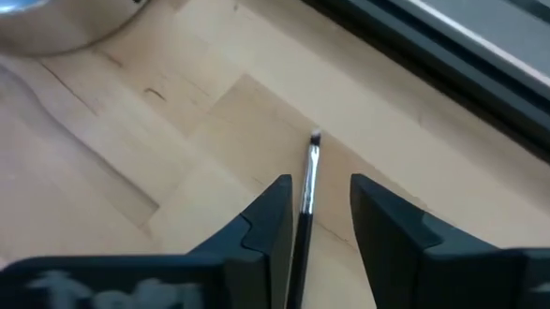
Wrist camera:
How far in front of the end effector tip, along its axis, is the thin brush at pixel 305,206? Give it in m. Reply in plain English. The forward offset of the thin brush at pixel 305,206 from the gripper's fingertips along the gripper's axis is 0.02m.
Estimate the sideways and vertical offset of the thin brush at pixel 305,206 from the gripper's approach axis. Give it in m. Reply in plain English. The sideways and vertical offset from the gripper's axis to the thin brush at pixel 305,206 is 0.01m to the left and 0.02m down.
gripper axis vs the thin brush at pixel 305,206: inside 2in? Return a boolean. true
